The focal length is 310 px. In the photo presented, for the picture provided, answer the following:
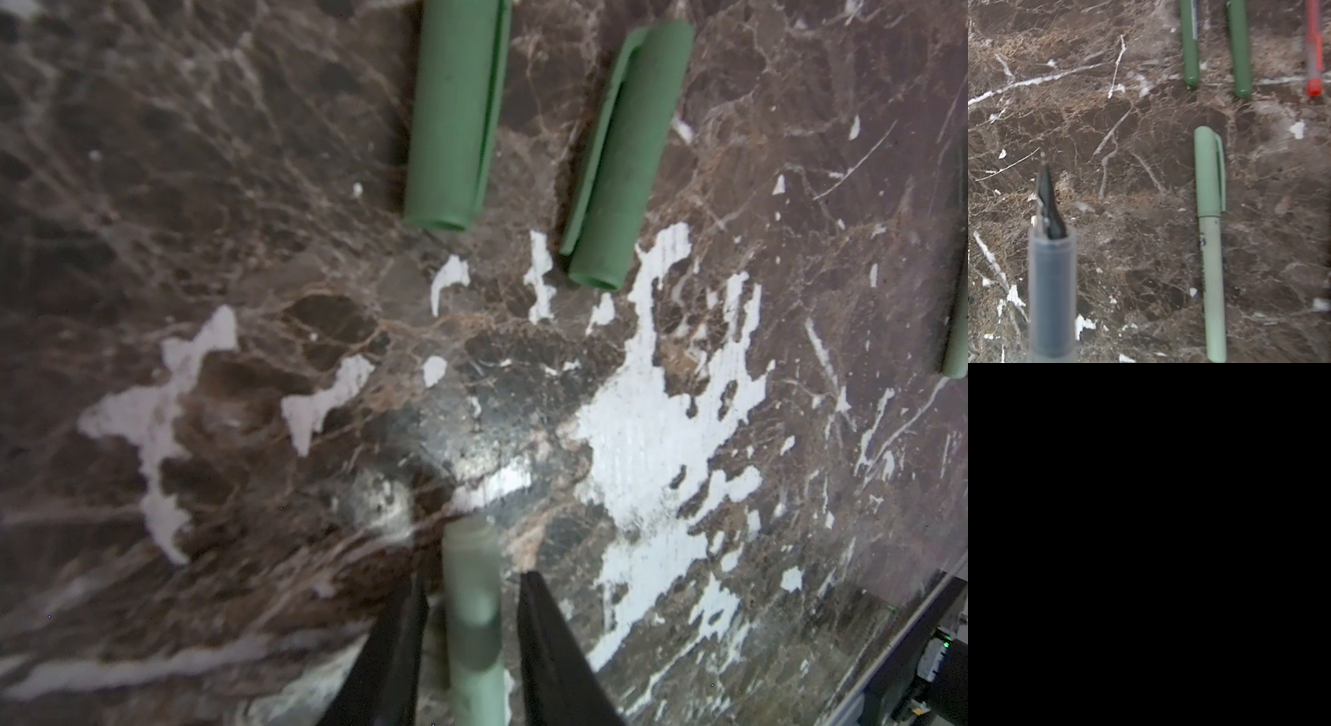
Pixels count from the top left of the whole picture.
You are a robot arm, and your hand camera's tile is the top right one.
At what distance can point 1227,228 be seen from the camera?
224mm

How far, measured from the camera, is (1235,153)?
9.32 inches

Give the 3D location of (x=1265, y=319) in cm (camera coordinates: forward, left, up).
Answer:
(20.9, -6.3, -7.7)

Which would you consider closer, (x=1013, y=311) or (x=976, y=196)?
(x=1013, y=311)

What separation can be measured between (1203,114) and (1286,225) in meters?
0.086

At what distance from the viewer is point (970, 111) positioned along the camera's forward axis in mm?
263

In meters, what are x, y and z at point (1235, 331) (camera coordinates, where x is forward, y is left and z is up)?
(0.208, -0.047, -0.085)

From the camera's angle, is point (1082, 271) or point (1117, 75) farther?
point (1117, 75)

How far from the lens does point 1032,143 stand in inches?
9.80

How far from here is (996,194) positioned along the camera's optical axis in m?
0.239

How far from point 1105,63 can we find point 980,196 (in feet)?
0.501

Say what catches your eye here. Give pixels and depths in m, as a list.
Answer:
- dark green pen bodies [1238,34]: 0.252 m
- capped pen [1211,250]: 0.210 m

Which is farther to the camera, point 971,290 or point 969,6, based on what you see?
point 969,6

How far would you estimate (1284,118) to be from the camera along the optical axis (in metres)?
0.242

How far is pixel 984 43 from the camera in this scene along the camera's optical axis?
0.927 ft

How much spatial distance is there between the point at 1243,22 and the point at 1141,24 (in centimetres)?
7.5

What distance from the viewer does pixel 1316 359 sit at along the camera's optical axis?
8.04 inches

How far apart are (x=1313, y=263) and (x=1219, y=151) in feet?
0.264
